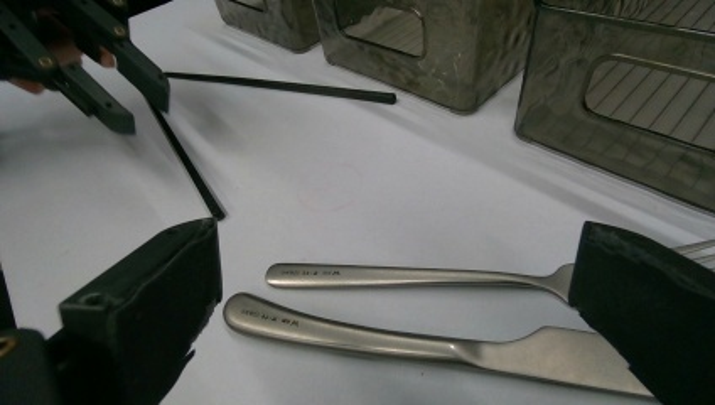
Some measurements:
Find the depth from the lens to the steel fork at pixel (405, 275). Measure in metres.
0.167 m
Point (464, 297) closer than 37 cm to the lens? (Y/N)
Y
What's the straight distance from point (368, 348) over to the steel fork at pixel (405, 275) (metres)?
0.036 m
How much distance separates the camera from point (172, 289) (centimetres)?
6.4 cm
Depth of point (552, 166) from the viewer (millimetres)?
201 mm
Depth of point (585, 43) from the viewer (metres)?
0.160 m
